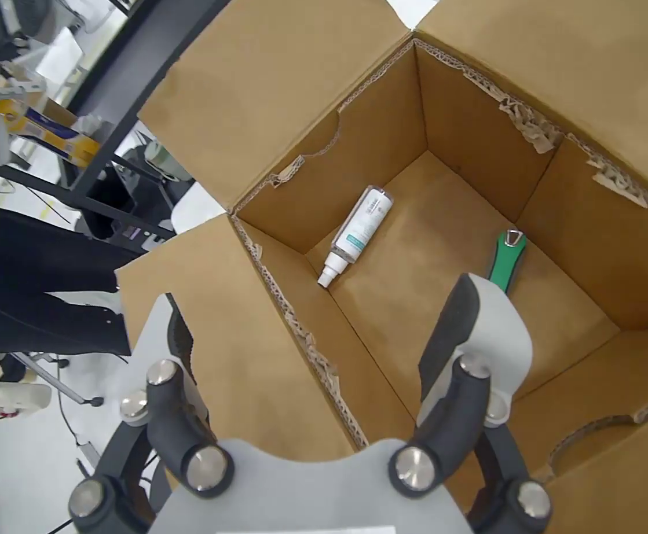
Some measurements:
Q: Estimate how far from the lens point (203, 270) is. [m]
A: 0.256m
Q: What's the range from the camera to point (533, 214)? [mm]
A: 259mm
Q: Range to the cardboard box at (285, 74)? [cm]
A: 24.6cm
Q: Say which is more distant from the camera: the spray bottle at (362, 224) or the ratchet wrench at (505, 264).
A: The spray bottle
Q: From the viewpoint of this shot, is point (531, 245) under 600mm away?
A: Yes
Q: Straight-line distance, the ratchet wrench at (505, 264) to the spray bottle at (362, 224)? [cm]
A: 16.5cm
